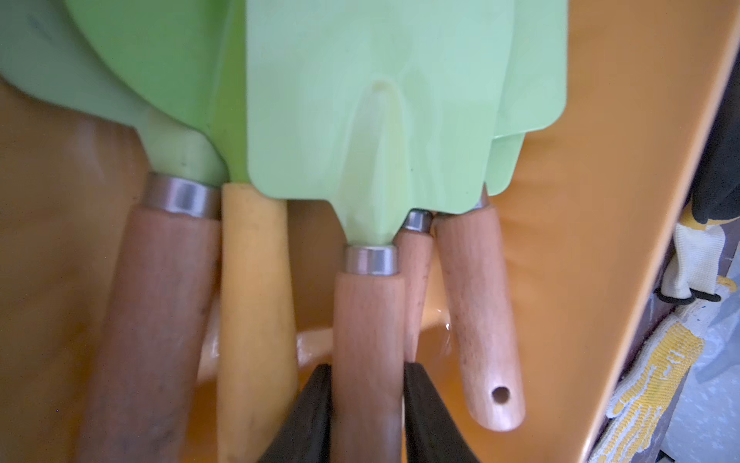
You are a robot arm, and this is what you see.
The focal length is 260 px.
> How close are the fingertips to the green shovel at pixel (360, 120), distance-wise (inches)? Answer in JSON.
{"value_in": 3.2}
